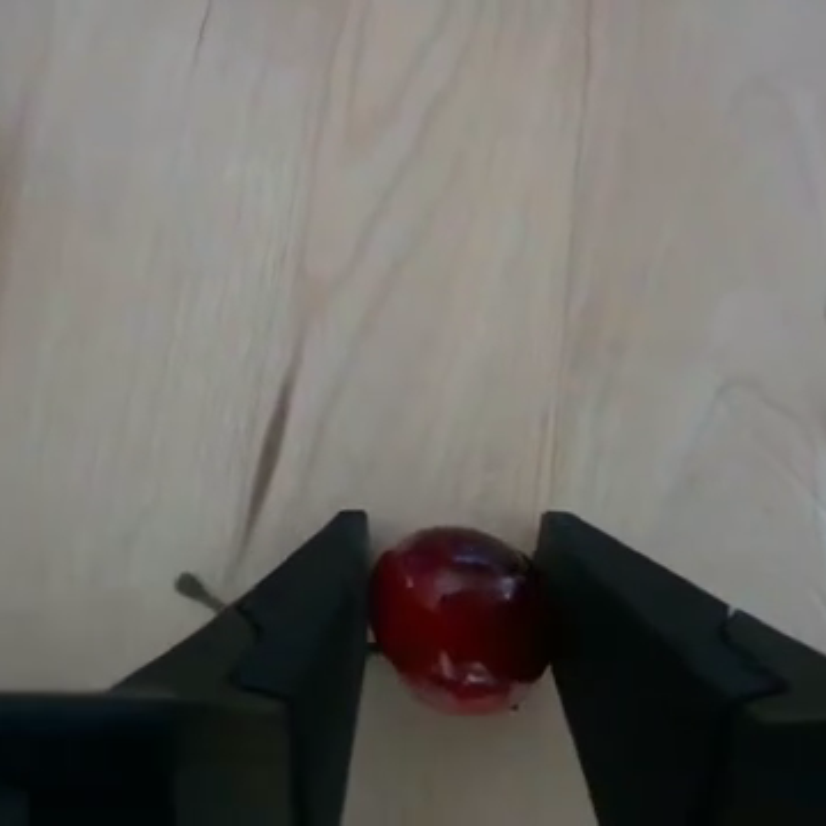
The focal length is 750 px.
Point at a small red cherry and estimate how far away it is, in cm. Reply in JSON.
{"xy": [457, 618], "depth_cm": 8.6}
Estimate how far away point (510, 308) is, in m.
0.112
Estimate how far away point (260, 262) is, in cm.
11.2
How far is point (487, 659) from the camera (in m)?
0.086
